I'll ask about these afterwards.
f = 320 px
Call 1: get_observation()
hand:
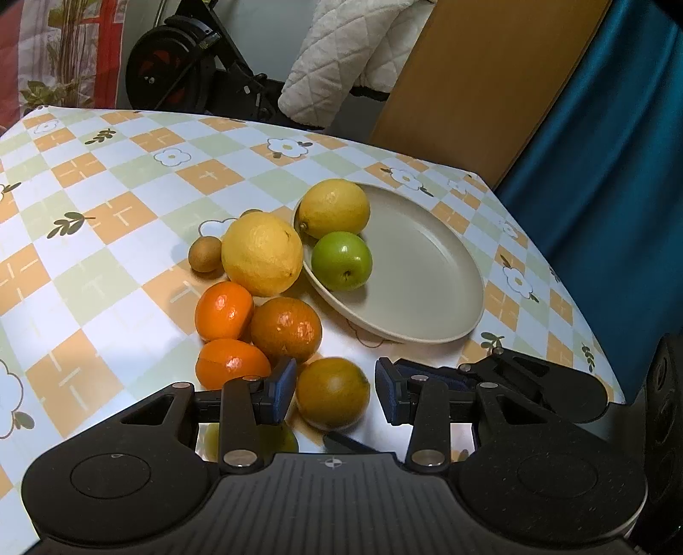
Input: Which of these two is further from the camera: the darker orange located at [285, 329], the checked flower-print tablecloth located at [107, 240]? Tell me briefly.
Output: Farther: the checked flower-print tablecloth
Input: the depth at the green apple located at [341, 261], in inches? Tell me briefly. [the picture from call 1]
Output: Its depth is about 9.0 inches.
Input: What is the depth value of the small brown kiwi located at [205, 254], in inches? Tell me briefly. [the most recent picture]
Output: Close to 8.4 inches.
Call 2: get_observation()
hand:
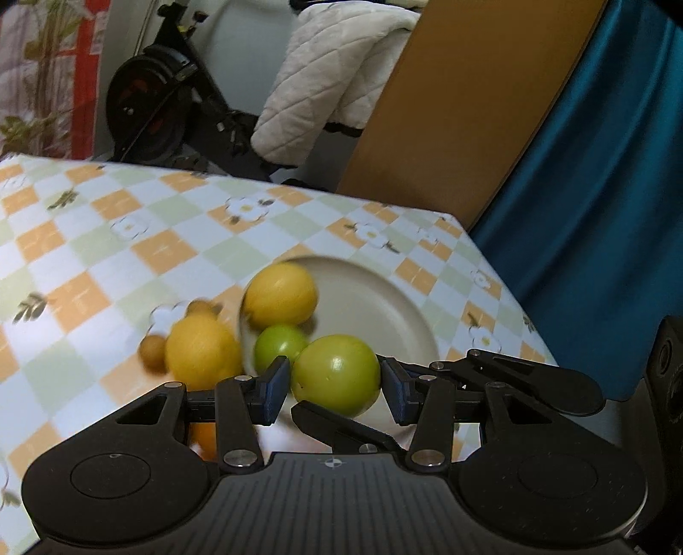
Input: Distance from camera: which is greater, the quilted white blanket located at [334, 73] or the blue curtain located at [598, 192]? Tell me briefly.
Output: It's the quilted white blanket.
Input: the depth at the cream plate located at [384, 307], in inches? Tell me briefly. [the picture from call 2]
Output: The cream plate located at [384, 307] sits about 13.6 inches away.
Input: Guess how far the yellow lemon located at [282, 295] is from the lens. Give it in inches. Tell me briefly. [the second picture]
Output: It's roughly 10.0 inches from the lens.
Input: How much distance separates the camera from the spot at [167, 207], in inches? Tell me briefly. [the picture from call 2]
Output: That's 13.7 inches.
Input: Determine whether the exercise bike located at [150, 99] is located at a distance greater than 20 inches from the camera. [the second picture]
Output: Yep
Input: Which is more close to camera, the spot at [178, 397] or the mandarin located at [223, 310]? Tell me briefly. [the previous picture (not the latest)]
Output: I'd say the spot at [178, 397].
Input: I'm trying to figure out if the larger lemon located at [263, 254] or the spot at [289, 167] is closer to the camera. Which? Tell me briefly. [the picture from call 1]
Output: The larger lemon located at [263, 254].
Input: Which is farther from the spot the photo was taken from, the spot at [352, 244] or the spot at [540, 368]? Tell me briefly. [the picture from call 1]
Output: The spot at [352, 244] is the more distant one.
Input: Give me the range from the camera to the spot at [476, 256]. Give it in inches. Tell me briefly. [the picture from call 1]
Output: Somewhere near 15.1 inches.
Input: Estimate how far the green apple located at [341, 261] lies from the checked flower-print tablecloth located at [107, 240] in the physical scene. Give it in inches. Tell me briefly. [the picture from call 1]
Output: roughly 7.6 inches
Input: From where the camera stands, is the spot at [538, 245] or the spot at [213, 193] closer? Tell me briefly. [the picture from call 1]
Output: The closer one is the spot at [213, 193].
